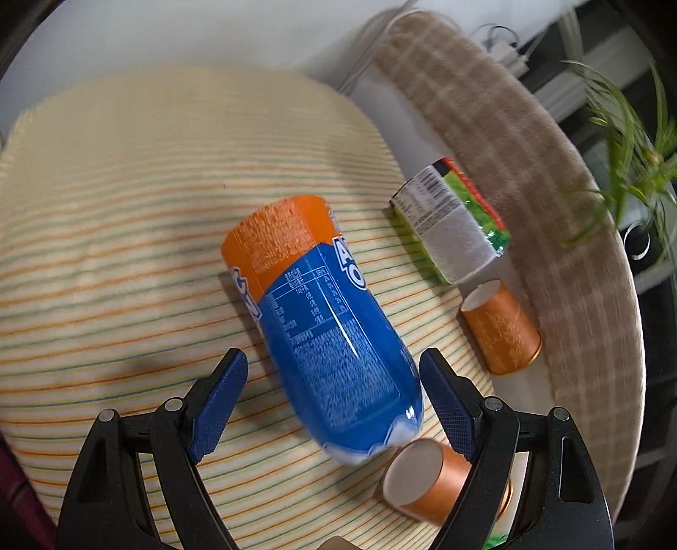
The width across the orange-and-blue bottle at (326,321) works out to 5.3 cm.
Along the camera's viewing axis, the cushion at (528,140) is 18.2 cm out.
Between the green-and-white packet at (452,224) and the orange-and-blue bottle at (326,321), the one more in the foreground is the orange-and-blue bottle.
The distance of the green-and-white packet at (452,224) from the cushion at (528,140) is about 14.6 cm.
